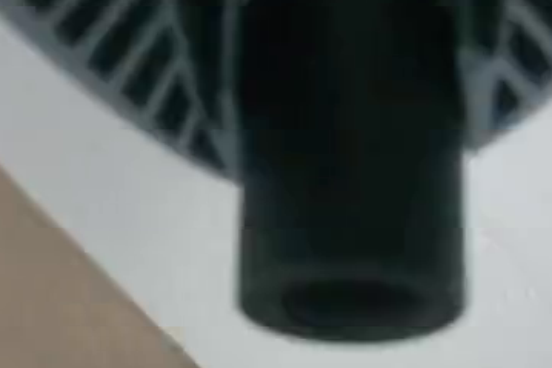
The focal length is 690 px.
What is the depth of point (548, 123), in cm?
33.7
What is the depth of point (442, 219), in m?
0.06
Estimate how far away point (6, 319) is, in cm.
28.2
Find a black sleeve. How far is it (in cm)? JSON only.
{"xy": [351, 216], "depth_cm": 5.8}
